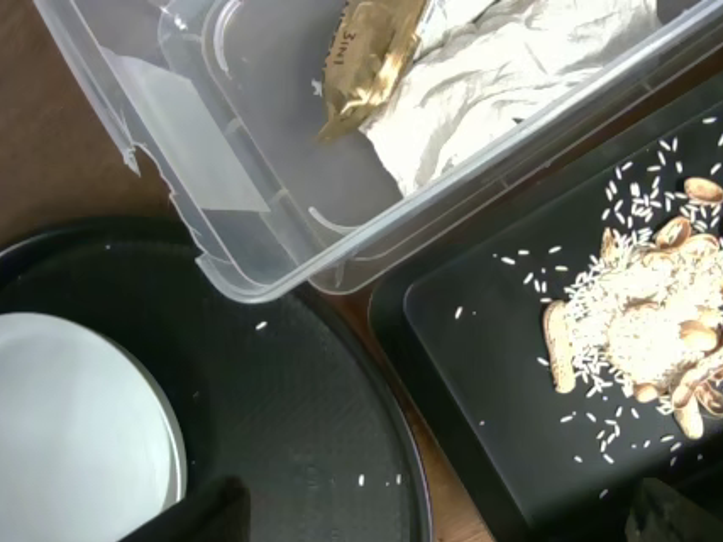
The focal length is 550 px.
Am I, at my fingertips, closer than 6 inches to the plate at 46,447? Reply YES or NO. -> NO.
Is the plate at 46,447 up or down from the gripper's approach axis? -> Down.
